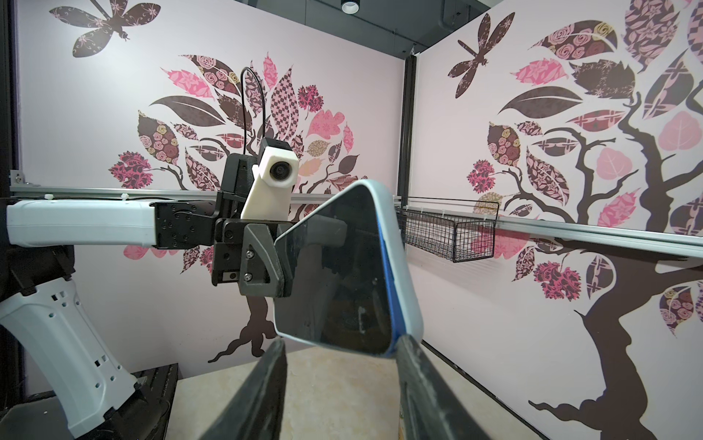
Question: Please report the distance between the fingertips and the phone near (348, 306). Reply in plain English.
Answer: About 2.5 centimetres.

